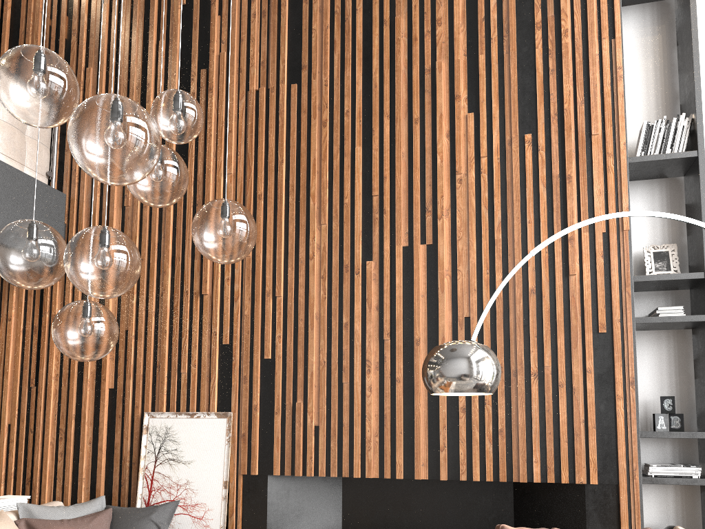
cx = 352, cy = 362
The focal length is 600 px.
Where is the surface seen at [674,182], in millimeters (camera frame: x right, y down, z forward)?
(2292, -1280, 4292)

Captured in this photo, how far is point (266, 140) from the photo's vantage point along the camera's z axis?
4.59 meters

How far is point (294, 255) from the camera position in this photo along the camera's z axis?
14.6 feet

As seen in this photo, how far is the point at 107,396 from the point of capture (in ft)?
15.4

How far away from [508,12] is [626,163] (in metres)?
1.38

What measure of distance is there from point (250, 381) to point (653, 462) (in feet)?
9.48

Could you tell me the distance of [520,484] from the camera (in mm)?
4267

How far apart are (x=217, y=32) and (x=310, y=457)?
342 cm

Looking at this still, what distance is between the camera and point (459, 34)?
4263 mm

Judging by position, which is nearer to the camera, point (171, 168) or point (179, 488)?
point (171, 168)

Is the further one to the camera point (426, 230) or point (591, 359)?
point (426, 230)

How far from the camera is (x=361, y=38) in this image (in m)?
4.46

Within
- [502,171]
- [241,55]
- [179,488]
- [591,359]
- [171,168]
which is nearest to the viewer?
[171,168]

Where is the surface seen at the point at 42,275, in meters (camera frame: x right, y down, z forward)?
(-1.04, -0.29, 2.02)

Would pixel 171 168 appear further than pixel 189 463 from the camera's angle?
No

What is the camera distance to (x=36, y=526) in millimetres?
3713

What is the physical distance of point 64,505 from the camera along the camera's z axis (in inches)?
184

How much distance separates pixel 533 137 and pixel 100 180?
10.8 feet

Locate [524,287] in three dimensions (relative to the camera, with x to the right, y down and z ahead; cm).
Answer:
(115, -50, 400)

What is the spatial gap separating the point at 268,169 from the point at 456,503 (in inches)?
112

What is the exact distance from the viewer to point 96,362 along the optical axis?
15.6 feet

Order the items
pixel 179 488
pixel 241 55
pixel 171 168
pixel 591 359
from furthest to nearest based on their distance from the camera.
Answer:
pixel 241 55 > pixel 179 488 > pixel 591 359 > pixel 171 168

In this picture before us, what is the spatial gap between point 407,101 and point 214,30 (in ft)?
5.62
